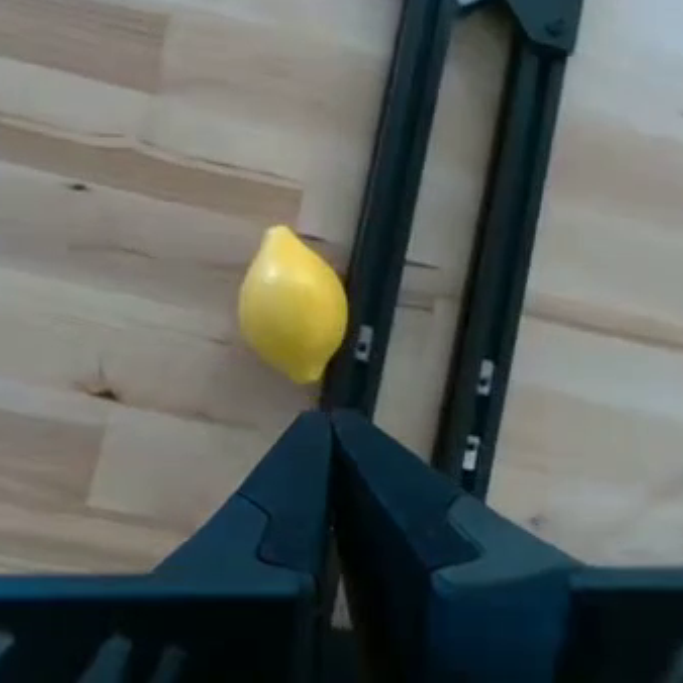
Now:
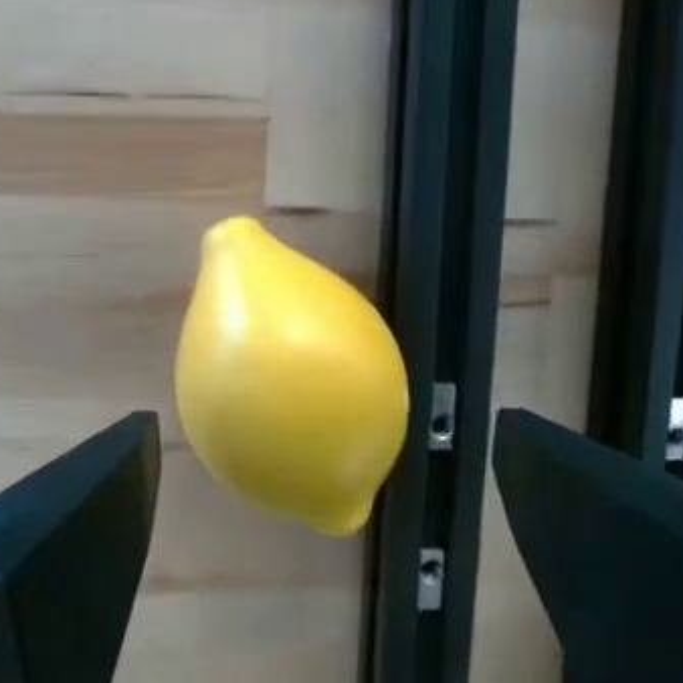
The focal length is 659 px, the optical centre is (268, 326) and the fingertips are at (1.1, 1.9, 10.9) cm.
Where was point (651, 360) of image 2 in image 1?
[474, 338]
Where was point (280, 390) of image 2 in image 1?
[287, 301]
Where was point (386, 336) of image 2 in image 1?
[340, 293]
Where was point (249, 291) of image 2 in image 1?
[281, 257]
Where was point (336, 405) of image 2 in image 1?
[311, 313]
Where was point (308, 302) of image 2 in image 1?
[307, 266]
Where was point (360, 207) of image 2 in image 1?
[341, 242]
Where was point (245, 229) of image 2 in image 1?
[284, 231]
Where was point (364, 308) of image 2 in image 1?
[333, 278]
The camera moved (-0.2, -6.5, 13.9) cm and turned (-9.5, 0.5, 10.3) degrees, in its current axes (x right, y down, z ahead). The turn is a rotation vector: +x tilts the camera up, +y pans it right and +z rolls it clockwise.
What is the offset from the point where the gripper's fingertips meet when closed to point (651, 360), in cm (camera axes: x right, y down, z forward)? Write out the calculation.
In image 1: (474, 338)
Lens distortion: small
With the camera's turn undone = (474, 338) rotated by (9.5, -0.5, -10.3) degrees = (460, 191)
Parallax in x = 460 - 651 = -191 px
Pixels from centre = 460 - 268 = 192 px
Depth = (focal length * move right - pixels from centre * move ahead) / parallax = (659 * (-0.2) - 192 * 13.9) / (-191) = (-131.8 - 2668.8) / (-191) = -2800.6 / (-191) = 14.7 cm
Right of the camera = (x - centre x) * depth / focal length = (651 - 268) * 14.7 / 659 = 8.5 cm
Down from the camera = (y - centre y) * depth / focal length = (360 - 326) * 14.7 / 659 = 0.8 cm
From the fingertips = (right, down, depth) - fingertips = (8.5, 0.8, 14.7) - (1.1, 1.9, 10.9) = (7.4, -1.1, 3.8) cm
If I closed now, would that point be between the fingertips? no
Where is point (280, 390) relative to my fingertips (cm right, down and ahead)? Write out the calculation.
In image 1: (287, 301)
Lens distortion: small
With the camera's turn undone = (287, 301) rotated by (9.5, -0.5, -10.3) degrees = (267, 188)
Parallax in y = 188 - 390 = -202 px
Pixels from centre = 188 - 326 = -138 px
Depth = (focal length * move down - pixels from centre * move ahead) / parallax = (659 * (-6.5) - (-138) * 13.9) / (-202) = (-4283.5 - (-1918.2)) / (-202) = -2365.3 / (-202) = 11.7 cm
Right of the camera = (x - centre x) * depth / focal length = (280 - 268) * 11.7 / 659 = 0.2 cm
Down from the camera = (y - centre y) * depth / focal length = (390 - 326) * 11.7 / 659 = 1.1 cm
From the fingertips = (right, down, depth) - fingertips = (0.2, 1.1, 11.7) - (1.1, 1.9, 10.9) = (-0.9, -0.8, 0.8) cm
If I closed now, would that point be between the fingertips? maybe
